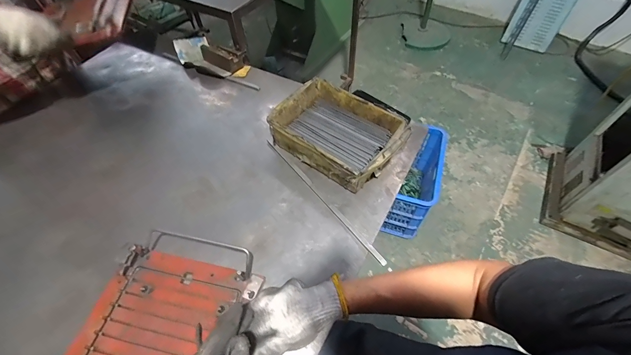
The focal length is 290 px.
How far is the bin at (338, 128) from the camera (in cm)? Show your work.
Edges: (286, 97), (389, 161)
Real size ≈ 25.8 cm
Size in pixels = √((389 - 286)² + (161 - 97)²) = 121 px
Depth = focal length × real size / size in pixels = 290 × 25.8 / 121 = 61.8 cm
